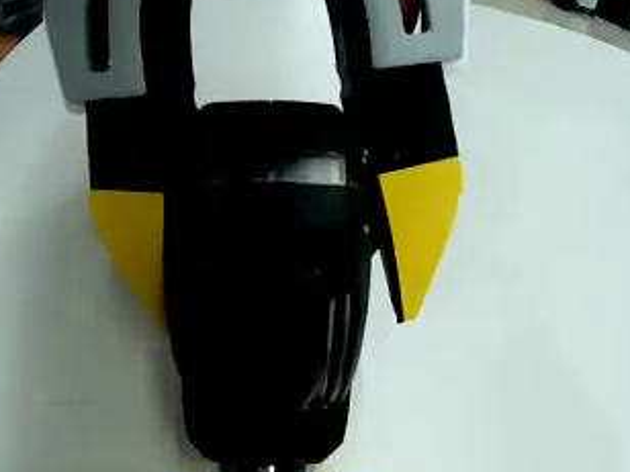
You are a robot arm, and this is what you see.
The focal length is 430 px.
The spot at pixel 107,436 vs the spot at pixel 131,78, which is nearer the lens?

Between the spot at pixel 131,78 and the spot at pixel 107,436, the nearer to the camera turns out to be the spot at pixel 131,78.

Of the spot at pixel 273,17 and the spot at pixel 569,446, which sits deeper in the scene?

For the spot at pixel 273,17 versus the spot at pixel 569,446, the deeper object is the spot at pixel 273,17.

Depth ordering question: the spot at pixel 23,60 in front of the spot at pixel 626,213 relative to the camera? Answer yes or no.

no

